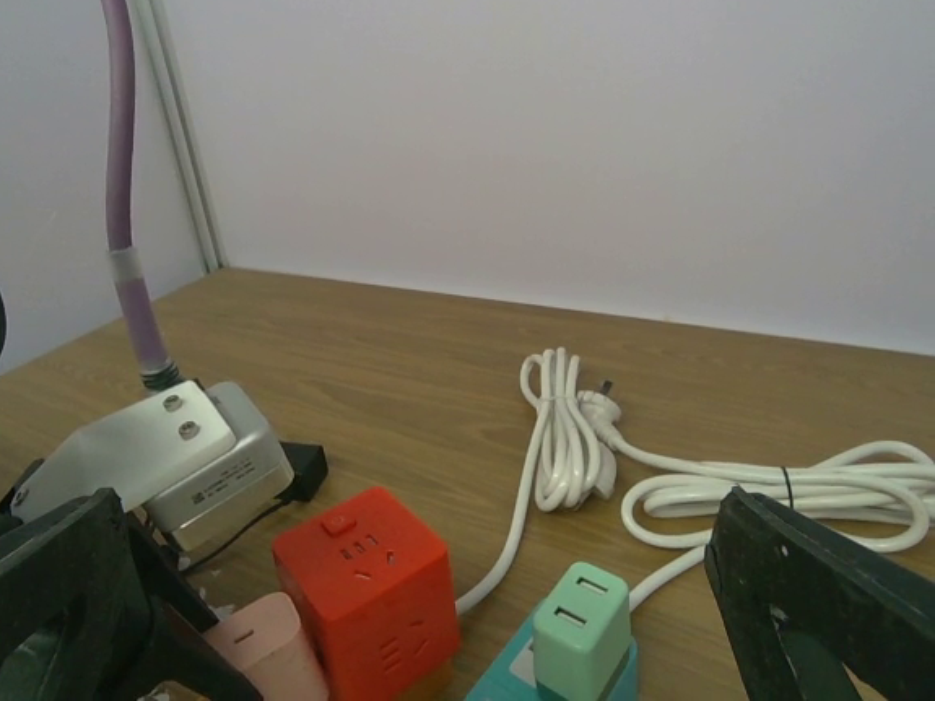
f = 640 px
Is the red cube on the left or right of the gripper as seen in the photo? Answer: left
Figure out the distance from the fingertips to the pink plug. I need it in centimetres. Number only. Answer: 17.6
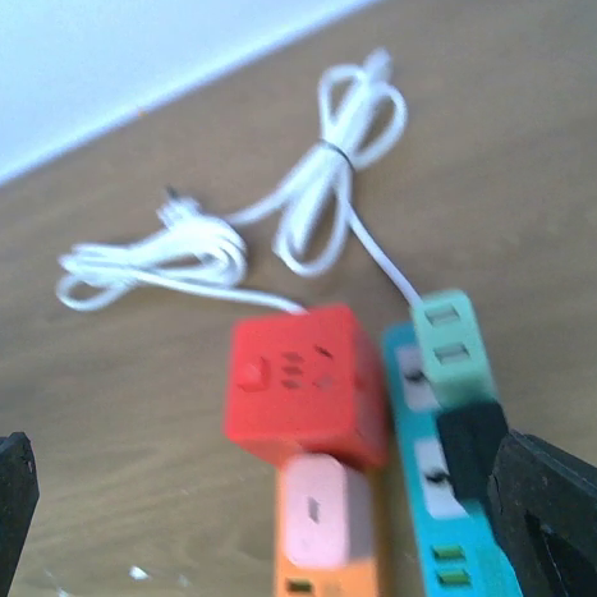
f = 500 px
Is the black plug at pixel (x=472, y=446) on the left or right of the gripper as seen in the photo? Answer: right
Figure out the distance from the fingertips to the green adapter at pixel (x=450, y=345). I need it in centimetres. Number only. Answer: 13.9
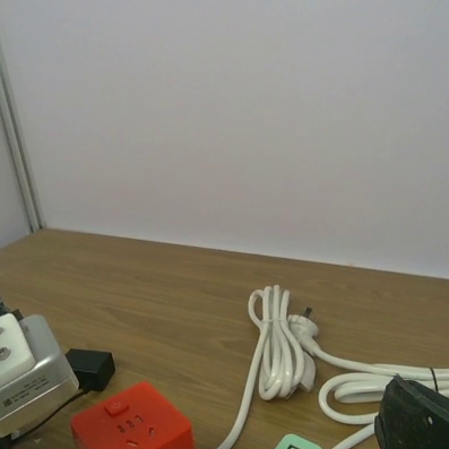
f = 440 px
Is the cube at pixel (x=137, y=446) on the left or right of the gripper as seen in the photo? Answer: left
